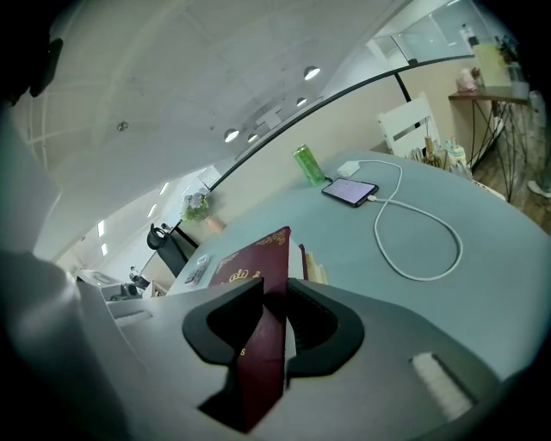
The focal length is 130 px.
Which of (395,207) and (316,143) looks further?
(316,143)

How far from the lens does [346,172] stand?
1.167 feet

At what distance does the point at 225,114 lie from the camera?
3.608 m

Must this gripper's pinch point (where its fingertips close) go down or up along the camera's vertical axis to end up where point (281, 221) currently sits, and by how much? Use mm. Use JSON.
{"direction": "up", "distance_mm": 30}

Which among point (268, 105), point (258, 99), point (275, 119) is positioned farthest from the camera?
point (275, 119)

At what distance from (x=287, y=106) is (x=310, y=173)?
6618 millimetres

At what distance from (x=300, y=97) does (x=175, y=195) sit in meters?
7.109

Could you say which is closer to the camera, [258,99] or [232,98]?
[232,98]

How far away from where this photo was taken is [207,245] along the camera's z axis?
765 mm

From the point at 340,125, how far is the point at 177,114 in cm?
382.4

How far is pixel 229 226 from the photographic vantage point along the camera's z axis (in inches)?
30.29

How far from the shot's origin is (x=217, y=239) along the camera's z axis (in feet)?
2.333

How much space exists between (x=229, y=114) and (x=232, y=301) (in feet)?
17.577

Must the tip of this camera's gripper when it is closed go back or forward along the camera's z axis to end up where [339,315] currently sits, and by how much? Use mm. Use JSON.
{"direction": "back", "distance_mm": 55}

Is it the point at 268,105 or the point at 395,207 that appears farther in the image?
the point at 268,105

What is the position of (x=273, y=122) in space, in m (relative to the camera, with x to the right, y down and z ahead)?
(-0.126, -4.254, 5.262)

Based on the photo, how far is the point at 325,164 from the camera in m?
0.566

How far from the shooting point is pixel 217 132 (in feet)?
13.525

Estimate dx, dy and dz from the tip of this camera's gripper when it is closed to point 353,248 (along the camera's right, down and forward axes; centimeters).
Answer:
(13.0, 0.1, 7.7)

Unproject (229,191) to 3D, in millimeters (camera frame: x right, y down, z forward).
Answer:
(-277, -135, 737)

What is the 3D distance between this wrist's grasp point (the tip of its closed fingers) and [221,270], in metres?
0.088

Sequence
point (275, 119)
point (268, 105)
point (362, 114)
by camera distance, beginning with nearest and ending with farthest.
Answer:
1. point (362, 114)
2. point (268, 105)
3. point (275, 119)

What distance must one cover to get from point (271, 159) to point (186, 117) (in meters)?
3.816

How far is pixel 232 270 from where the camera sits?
0.148 m

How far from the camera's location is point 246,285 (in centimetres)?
8.5

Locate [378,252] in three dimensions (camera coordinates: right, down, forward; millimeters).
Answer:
(145, 54, 151)

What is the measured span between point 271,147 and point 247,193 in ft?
0.941
